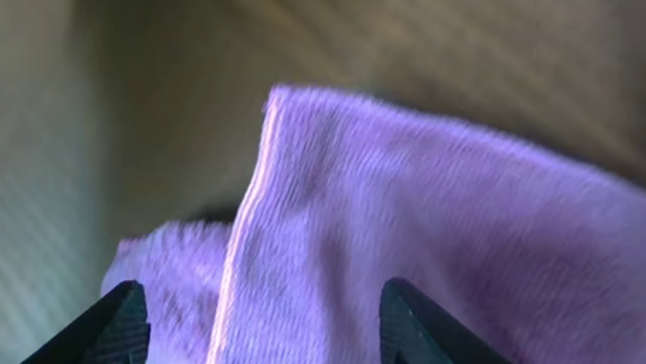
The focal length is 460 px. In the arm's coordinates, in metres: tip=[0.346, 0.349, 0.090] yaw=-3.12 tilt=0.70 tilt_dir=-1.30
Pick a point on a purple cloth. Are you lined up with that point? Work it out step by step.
Purple cloth: at (395, 192)
Going straight down, the gripper lands at: (302, 292)
Offset right in the image ≈ 0.036 m
Offset up in the image ≈ 0.037 m
Image right, in the arm's axes = (cos(yaw), sin(yaw)) = (cos(-3.12), sin(-3.12)) = (-1.000, -0.022)
Image up, in the arm's axes = (-sin(yaw), cos(yaw)) = (0.022, -1.000)
Move = offset right * image right + offset up * image up = 0.036 * (-1.000, -0.022) + 0.037 * (0.022, -1.000) = (-0.035, -0.038) m
Goal = tip + move = (0.346, 0.349) + (-0.035, -0.038) = (0.311, 0.311) m
Length of the move = sqrt((-0.035)^2 + (-0.038)^2) = 0.052 m
Lined up (within 0.02 m)? 0.052 >= 0.02, so no
